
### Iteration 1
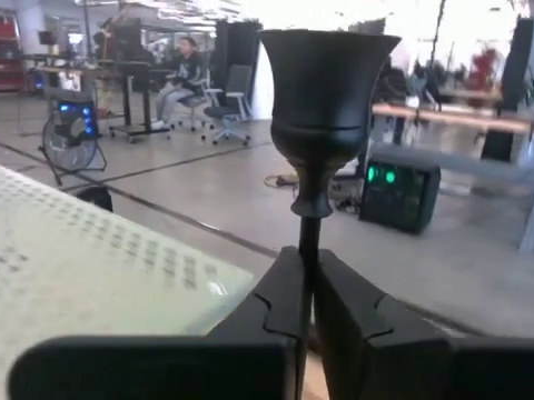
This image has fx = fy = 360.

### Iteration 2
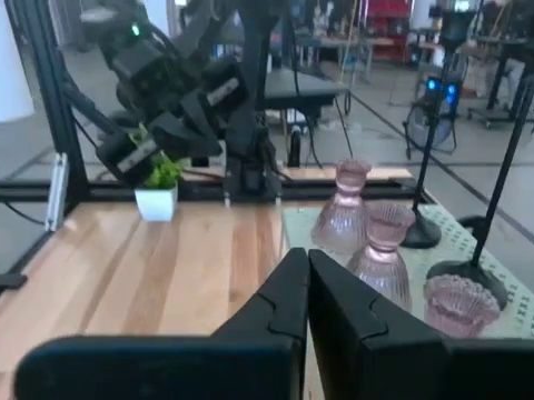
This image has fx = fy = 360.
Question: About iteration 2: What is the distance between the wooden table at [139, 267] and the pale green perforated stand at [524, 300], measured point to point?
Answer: 49 cm

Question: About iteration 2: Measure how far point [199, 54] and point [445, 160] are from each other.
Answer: 337 cm

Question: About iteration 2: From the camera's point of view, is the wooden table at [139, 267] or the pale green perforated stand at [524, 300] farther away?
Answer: the wooden table

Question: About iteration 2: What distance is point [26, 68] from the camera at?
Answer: 383 cm

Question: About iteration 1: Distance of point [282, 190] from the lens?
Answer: 330 cm

